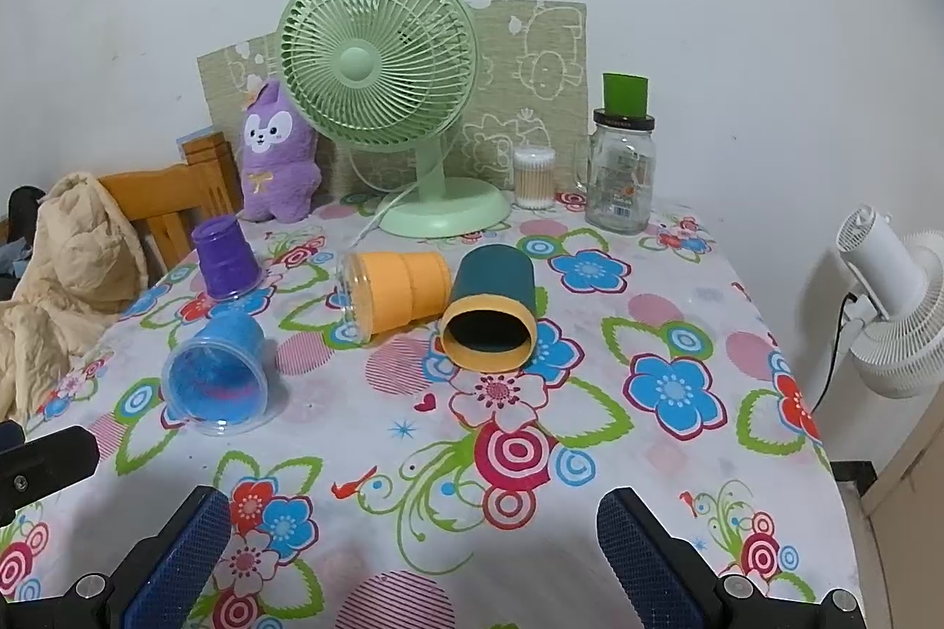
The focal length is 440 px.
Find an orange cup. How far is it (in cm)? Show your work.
Pixel: (399, 298)
Endpoints: (385, 251), (411, 324)
Apparent size = √((411 - 385)² + (324 - 251)²) = 77 px
Physical size ≈ 6.2 cm
Distance from the camera = focal length × physical size / apparent size = 440 × 6.2 / 77 = 35.4 cm
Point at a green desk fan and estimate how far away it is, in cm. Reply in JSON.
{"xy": [381, 82], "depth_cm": 35.8}
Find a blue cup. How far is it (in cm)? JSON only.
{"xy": [220, 373], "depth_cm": 33.8}
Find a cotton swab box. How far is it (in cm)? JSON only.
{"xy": [535, 179], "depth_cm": 51.5}
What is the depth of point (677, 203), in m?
0.535
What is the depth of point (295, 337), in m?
0.379
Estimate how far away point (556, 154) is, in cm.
55.3
